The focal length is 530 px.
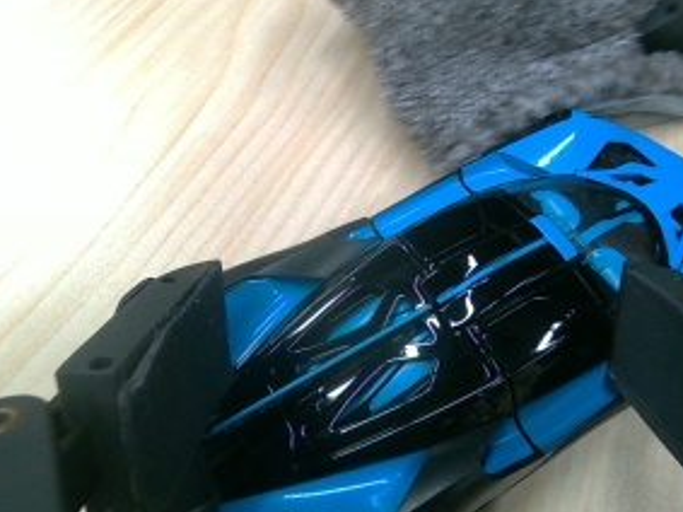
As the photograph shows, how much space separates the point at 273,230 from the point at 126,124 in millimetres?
66

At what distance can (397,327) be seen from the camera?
87mm

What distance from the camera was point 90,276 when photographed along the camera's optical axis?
14.4 cm

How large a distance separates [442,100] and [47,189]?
119 millimetres

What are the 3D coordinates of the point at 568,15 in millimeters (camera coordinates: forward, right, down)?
(142, 63, -67)

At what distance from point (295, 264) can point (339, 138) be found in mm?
77

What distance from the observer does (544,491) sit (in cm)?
11.0

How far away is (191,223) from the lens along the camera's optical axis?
15.2cm

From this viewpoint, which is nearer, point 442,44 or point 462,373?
point 462,373

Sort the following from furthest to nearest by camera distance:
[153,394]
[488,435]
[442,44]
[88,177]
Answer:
[88,177]
[442,44]
[488,435]
[153,394]

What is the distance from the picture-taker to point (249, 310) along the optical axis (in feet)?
0.307

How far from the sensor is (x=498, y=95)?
0.453ft

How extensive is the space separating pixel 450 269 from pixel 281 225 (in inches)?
2.73

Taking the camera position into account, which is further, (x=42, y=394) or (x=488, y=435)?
(x=42, y=394)

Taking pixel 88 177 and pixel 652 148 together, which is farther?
pixel 88 177

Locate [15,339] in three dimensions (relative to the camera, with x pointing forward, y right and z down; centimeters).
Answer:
(13.6, -8.2, 2.1)

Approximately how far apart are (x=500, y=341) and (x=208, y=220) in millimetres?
95

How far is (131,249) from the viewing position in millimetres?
148

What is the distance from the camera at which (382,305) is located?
9.0 cm

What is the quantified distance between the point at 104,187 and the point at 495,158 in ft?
0.372

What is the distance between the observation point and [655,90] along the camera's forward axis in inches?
5.99

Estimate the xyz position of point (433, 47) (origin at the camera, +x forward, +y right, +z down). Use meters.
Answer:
(0.142, 0.025, -0.057)

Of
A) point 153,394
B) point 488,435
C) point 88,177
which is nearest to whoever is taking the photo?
point 153,394
